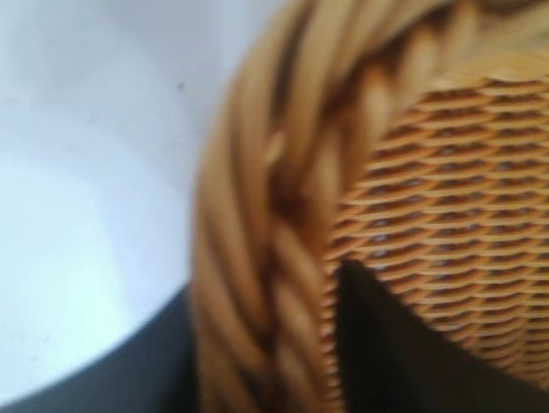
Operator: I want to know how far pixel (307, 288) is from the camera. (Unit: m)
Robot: 0.148 meters
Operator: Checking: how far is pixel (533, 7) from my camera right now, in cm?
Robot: 14.9 centimeters
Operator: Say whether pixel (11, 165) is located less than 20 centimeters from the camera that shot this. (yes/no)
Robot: Yes
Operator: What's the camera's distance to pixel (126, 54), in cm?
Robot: 13.3 centimeters
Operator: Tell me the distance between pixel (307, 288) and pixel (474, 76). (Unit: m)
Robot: 0.077 meters
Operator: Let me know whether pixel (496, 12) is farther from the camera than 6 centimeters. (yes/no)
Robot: Yes
